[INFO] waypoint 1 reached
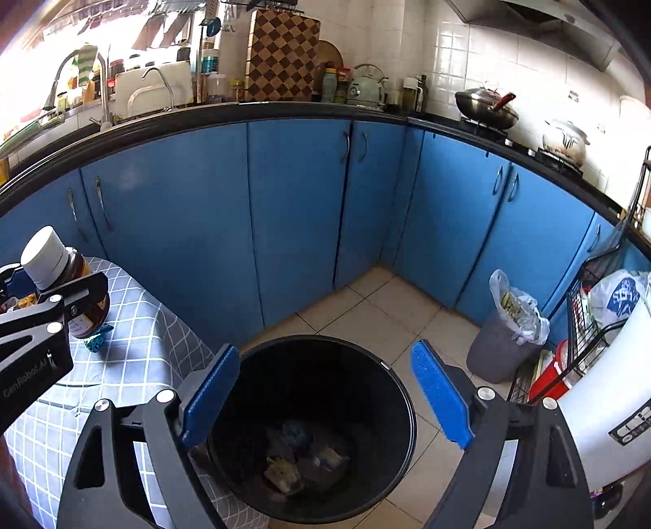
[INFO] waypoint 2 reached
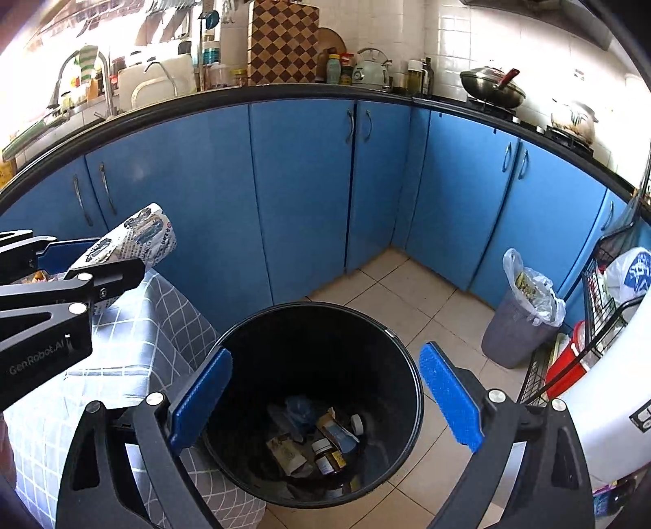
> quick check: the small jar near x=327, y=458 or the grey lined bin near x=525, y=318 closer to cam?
The small jar
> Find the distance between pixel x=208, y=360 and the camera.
Approx. 9.2cm
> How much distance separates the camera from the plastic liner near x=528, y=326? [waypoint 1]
Approx. 63.8cm
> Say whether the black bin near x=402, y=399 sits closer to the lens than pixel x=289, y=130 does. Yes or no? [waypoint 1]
Yes
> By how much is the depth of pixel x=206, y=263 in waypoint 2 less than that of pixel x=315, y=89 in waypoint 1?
38.3cm
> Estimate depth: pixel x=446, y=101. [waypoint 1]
Approx. 108.6cm
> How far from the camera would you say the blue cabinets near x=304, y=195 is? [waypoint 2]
Approx. 72.3cm
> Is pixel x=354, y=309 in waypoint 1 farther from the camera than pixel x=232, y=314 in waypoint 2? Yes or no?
Yes
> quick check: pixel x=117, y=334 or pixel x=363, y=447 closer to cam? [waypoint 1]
Pixel x=117, y=334
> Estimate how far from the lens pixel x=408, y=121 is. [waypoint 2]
Approx. 85.0cm
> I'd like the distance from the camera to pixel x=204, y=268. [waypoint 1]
Approx. 59.1cm
